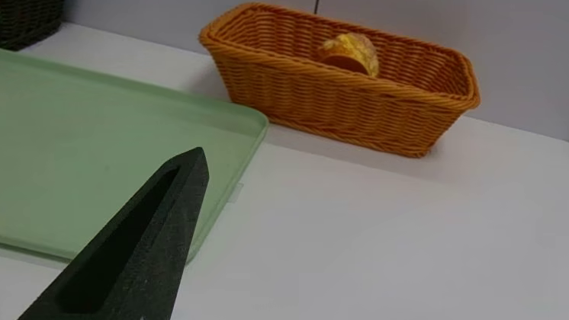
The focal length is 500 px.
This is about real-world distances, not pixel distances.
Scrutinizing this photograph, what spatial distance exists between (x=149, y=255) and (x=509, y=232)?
0.418 metres

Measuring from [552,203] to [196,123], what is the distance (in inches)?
15.05

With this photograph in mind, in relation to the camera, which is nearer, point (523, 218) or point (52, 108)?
point (523, 218)

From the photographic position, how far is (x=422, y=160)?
0.531m

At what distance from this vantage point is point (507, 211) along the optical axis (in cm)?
46.4

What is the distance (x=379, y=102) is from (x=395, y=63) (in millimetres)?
162

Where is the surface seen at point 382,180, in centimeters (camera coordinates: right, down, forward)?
(9.8, 2.0, 48.3)

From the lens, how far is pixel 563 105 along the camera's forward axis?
62.8cm

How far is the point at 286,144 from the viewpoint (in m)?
0.518

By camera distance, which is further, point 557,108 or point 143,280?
point 557,108

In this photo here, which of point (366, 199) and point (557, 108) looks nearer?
point (366, 199)

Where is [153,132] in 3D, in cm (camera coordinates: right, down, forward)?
(-12.1, -2.6, 49.2)

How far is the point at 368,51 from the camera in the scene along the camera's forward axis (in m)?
0.598

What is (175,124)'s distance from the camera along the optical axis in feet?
1.676

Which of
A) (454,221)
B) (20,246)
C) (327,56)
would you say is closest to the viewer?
(20,246)

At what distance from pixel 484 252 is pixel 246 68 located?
0.949 ft

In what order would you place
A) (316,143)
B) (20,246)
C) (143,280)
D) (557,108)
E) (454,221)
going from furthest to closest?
(557,108) → (316,143) → (454,221) → (20,246) → (143,280)

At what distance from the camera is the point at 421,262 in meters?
0.379

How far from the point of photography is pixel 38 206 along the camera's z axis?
0.378 metres

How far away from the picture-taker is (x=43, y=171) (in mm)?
415

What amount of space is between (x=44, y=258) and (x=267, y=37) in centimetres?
40.6

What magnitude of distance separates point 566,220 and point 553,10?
0.272m

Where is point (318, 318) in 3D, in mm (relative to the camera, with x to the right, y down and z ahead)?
(23, 103, 319)
